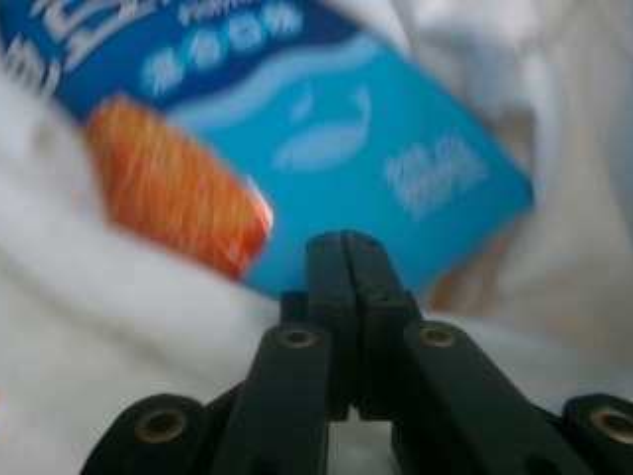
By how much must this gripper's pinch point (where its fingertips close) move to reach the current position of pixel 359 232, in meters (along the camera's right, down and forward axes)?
(0.007, -0.008, 0.002)

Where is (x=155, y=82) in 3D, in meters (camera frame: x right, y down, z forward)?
(-0.052, -0.050, 0.136)

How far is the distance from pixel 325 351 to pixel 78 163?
0.103 m

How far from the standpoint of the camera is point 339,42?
0.149 meters

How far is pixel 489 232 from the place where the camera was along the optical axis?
0.128 metres

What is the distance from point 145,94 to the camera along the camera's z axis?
5.29 inches

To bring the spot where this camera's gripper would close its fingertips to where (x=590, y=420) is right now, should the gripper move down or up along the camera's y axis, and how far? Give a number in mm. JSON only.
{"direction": "down", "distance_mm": 17}

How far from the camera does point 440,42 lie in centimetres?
14.5

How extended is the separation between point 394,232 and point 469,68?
0.219 feet

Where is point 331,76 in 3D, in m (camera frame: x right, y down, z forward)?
(0.005, -0.053, 0.141)

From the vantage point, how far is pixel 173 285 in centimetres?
9.8

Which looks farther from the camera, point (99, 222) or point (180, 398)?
point (99, 222)

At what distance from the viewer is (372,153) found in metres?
0.130

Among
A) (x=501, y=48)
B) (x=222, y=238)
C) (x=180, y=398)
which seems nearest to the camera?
(x=180, y=398)

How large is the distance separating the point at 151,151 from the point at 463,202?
0.311 ft

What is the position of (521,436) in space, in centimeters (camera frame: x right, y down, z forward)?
(2.4, 2.3, 5.1)

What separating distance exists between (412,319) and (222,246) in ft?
0.193

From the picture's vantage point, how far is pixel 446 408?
2.18 inches

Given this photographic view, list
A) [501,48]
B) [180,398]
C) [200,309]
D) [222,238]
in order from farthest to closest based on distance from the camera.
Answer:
[501,48]
[222,238]
[200,309]
[180,398]

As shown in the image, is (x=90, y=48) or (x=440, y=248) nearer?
(x=440, y=248)

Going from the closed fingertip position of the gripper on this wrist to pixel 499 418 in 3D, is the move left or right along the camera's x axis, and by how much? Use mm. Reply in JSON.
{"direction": "right", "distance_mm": 18}

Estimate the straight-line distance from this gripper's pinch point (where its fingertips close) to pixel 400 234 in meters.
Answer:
0.021

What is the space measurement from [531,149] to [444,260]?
0.055m

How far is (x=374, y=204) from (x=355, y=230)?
1.0cm

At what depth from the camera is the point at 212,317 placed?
0.312ft

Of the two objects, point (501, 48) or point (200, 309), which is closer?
point (200, 309)

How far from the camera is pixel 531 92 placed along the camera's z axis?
5.46 inches
